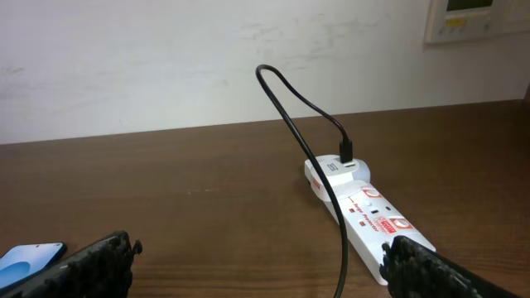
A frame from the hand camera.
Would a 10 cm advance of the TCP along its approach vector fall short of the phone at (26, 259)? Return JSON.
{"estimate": true}
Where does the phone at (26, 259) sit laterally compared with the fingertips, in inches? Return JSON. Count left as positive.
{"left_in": 11}
